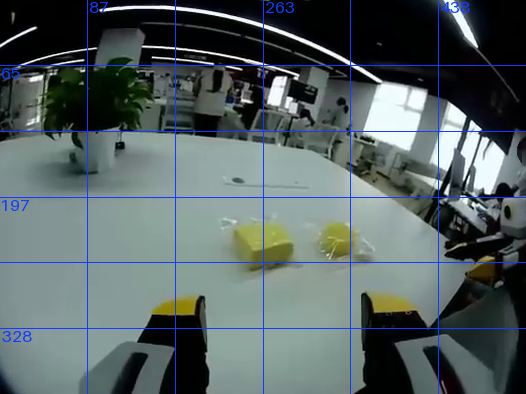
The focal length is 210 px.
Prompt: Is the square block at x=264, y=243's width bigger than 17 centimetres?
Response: no

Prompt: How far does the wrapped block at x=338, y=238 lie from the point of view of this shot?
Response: ~42.4 centimetres

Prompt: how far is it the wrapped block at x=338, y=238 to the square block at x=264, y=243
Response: ~16.6 centimetres

